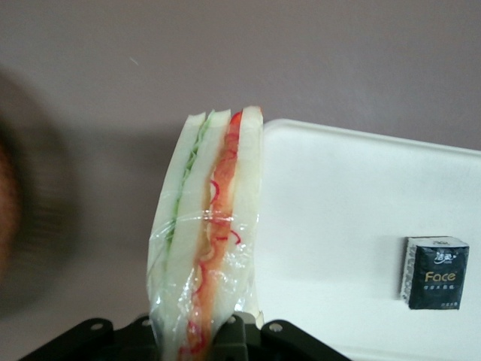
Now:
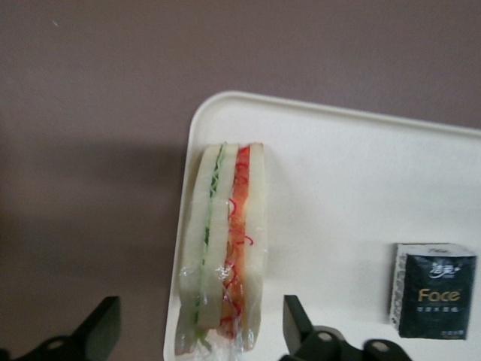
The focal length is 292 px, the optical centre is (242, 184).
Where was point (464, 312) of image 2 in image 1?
[458, 289]
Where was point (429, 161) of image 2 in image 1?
[434, 172]
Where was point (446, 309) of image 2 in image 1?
[445, 287]
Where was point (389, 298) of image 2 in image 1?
[400, 279]
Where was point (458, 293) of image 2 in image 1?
[454, 275]
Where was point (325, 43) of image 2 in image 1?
[355, 79]
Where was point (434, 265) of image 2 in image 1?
[438, 253]
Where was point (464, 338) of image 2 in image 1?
[458, 308]
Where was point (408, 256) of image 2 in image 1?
[417, 247]
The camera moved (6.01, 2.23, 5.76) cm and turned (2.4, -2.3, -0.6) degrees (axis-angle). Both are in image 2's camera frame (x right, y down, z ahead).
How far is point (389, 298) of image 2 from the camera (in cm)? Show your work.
In image 1: (400, 279)
Lens distortion: small
Corrected for the turn = (400, 279) rotated by (-2.4, 2.3, 0.6) degrees = (417, 297)
Parallax in x = 417 − 389 = 28 px
Pixels from centre = 417 − 242 = 175 px
Depth = (focal length × move right − pixels from centre × move ahead) / parallax = (292 × 6.01 − 175 × 5.76) / 28 = (1754.92 − 1008) / 28 = 746.92 / 28 = 26.7 cm
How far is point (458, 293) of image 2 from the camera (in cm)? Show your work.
In image 1: (454, 275)
Lens distortion: small
Corrected for the turn = (454, 275) rotated by (-2.4, 2.3, 0.6) degrees = (475, 294)
Parallax in x = 475 − 458 = 17 px
Pixels from centre = 475 − 242 = 233 px
Depth = (focal length × move right − pixels from centre × move ahead) / parallax = (292 × 6.01 − 233 × 5.76) / 17 = (1754.92 − 1342.08) / 17 = 412.84 / 17 = 24.3 cm
